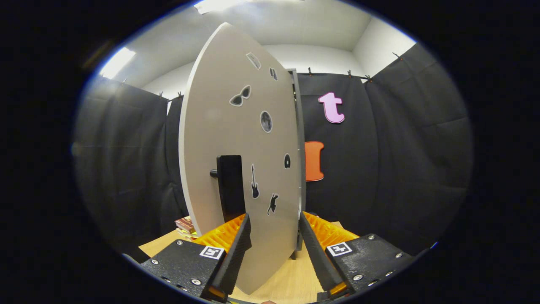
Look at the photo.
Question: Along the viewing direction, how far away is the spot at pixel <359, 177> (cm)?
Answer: 88cm, roughly.

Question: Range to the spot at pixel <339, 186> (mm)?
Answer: 904mm or so.

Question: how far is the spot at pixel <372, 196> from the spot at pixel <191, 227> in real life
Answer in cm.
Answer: They're about 128cm apart.

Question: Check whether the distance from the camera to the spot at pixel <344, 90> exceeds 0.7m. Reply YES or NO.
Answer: YES

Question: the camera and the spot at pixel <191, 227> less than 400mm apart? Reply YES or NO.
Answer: NO

